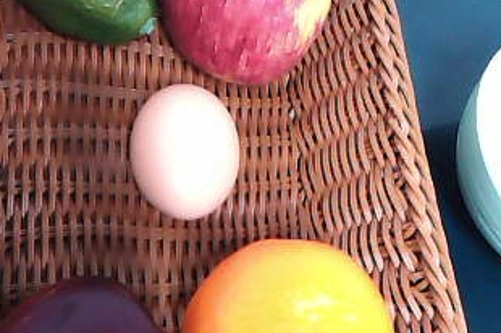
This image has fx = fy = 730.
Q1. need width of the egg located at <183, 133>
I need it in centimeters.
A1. 4.2 centimeters

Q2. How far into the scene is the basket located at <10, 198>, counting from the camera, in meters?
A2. 0.290 meters

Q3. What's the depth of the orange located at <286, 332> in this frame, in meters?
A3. 0.248 meters

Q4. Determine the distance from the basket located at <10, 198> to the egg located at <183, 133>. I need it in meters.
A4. 0.074 meters

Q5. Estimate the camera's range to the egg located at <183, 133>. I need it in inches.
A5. 11.1 inches

